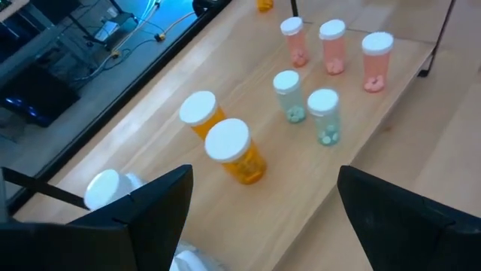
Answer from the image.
Operator: Which sits in front relative to the camera, the white cap at pixel (228, 139) or the small pink bottle at pixel (291, 25)?
Robot: the white cap
Operator: Am I right that the white cap at pixel (228, 139) is wider than 3cm? Reply YES or NO.
Robot: YES
Operator: Measure the straight-line distance from the white cap at pixel (228, 139) to the small pink bottle at pixel (291, 25). Give it in centimeters.
Robot: approximately 17.0cm
